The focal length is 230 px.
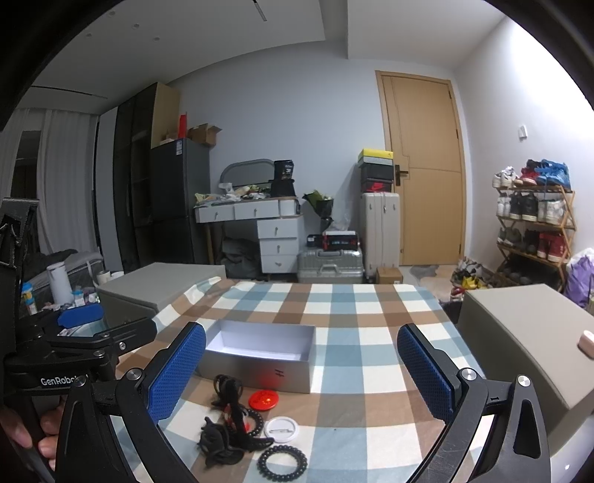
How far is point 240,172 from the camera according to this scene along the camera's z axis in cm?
216.2

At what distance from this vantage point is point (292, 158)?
83.87 inches

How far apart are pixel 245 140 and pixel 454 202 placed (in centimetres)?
230.8

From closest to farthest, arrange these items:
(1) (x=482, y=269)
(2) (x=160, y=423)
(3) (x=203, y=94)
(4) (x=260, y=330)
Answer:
(2) (x=160, y=423) < (4) (x=260, y=330) < (1) (x=482, y=269) < (3) (x=203, y=94)

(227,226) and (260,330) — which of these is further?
(227,226)

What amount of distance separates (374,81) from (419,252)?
1.895 m

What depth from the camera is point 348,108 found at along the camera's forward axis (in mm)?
1919

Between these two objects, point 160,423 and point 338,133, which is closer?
point 160,423

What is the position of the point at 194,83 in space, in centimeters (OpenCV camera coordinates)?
(-136.6, -219.3, 201.5)

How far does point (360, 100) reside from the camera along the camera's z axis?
1876 mm

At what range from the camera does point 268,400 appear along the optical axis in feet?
0.885

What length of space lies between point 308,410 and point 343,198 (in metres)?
2.105

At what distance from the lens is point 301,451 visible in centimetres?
19.3

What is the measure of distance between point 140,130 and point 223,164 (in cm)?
117.8

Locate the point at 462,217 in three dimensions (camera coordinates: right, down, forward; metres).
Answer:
(1.711, -0.431, 2.004)

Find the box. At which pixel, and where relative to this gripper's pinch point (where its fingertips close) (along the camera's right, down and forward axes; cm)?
[255,362], offset (-6.5, 10.6, 15.7)

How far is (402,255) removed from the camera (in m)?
2.221

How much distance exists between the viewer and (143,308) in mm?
503
